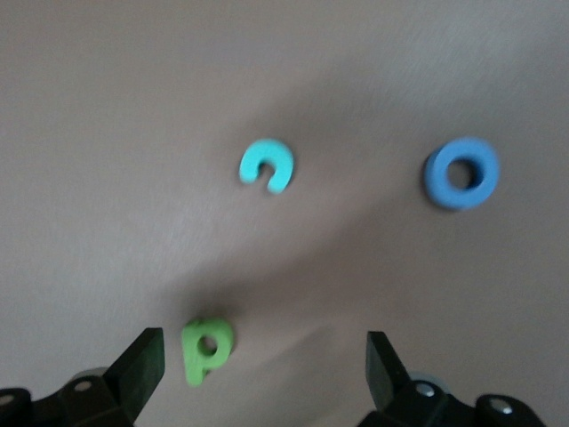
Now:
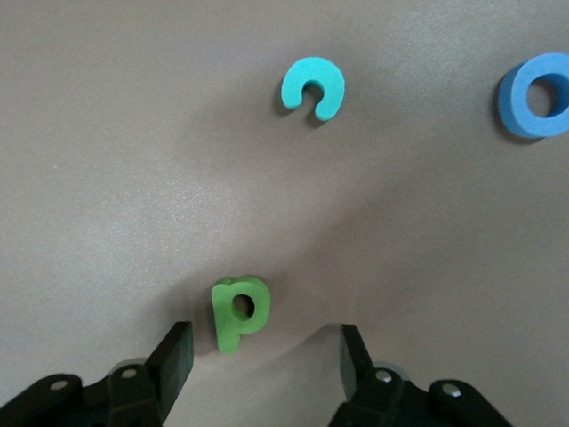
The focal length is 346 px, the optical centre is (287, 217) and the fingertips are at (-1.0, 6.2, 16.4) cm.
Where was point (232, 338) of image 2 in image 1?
[197, 372]
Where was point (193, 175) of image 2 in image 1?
[168, 232]
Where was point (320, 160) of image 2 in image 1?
[275, 221]
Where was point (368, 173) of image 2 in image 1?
[316, 232]
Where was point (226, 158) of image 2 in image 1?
[196, 219]
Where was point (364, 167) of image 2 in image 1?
[313, 226]
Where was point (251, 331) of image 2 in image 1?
[214, 366]
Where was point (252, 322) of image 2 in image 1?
[215, 359]
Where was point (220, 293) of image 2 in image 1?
[189, 333]
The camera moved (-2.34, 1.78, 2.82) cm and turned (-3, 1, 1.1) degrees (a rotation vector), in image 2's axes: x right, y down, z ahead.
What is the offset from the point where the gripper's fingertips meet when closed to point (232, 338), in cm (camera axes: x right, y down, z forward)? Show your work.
Match in image 1: (197, 372)
Lens distortion: small
Corrected for the turn = (197, 372) rotated by (3, -1, -1.1) degrees = (195, 353)
Parallax in x = 195 - 232 = -37 px
Pixels from centre = 195 - 287 = -92 px
Depth = (focal length × move right - pixels from centre × move ahead) / parallax = (346 × (-2.34) - (-92) × 2.82) / (-37) = (-809.64 - (-259.44)) / (-37) = -550.2 / (-37) = 14.9 cm
Right of the camera = (x - centre x) × depth / focal length = (232 - 287) × 14.9 / 346 = -2.4 cm
Down from the camera = (y - centre y) × depth / focal length = (338 - 217) × 14.9 / 346 = 5.2 cm
Offset = (right, down, depth) - fingertips = (-2.4, 5.2, 14.9) - (-1.0, 6.2, 16.4) = (-1.4, -1.0, -1.5) cm
Between the fingers? maybe
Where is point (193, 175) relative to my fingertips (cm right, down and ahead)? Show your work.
Match in image 1: (168, 232)
Lens distortion: small
Corrected for the turn = (168, 232) rotated by (3, -1, -1.1) degrees = (161, 216)
Parallax in y = 216 - 175 = 41 px
Pixels from centre = 216 - 217 = -1 px
Depth = (focal length × move down - pixels from centre × move ahead) / parallax = (346 × 1.78 - (-1) × 2.82) / 41 = (615.88 - (-2.82)) / 41 = 618.7 / 41 = 15.1 cm
Right of the camera = (x - centre x) × depth / focal length = (193 - 287) × 15.1 / 346 = -4.1 cm
Down from the camera = (y - centre y) × depth / focal length = (175 - 217) × 15.1 / 346 = -1.8 cm
Offset = (right, down, depth) - fingertips = (-4.1, -1.8, 15.1) - (-1.0, 6.2, 16.4) = (-3.1, -8.0, -1.3) cm
Between the fingers? no
